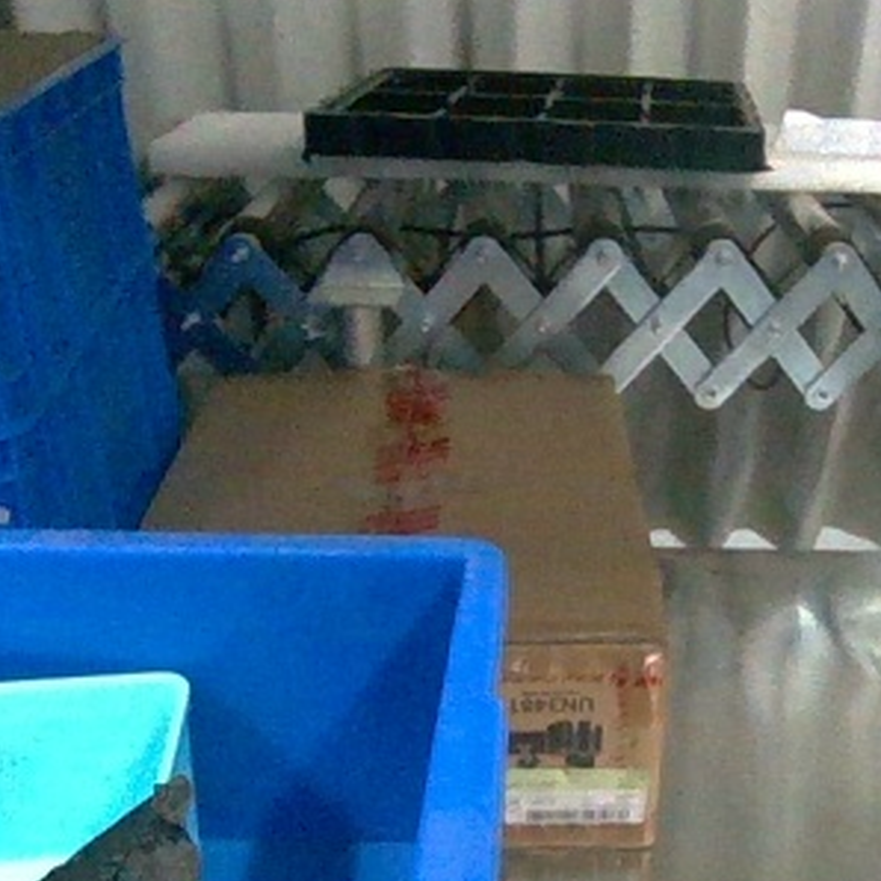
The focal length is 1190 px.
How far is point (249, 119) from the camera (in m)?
1.399
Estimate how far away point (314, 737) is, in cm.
57.2
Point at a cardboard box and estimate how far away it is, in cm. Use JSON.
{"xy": [512, 459], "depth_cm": 100.5}
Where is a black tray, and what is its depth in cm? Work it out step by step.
Pixel: (459, 116)
Edge pixels: (309, 109), (758, 126)
Size in pixels = sqrt((758 - 309)^2 + (126 - 109)^2) = 449 px
Physical size: about 48.2 cm
Depth = focal length * physical size / size in pixels = 1190 * 48.2 / 449 = 127.7 cm
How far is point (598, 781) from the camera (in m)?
0.844
